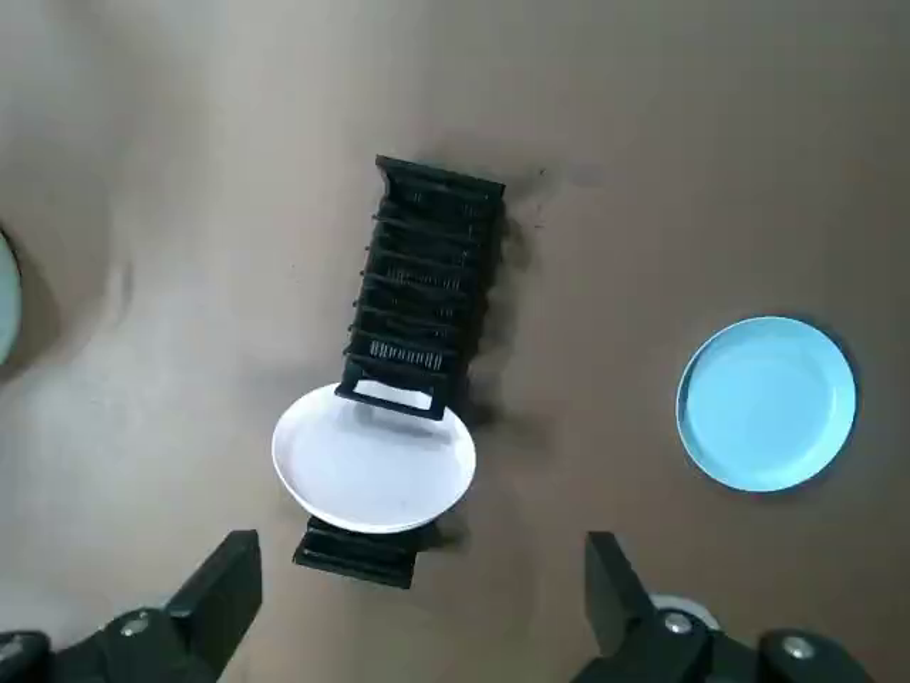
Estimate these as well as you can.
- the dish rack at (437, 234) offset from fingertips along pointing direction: 0.402 meters
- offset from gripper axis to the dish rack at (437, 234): left by 0.012 meters, then up by 0.117 meters
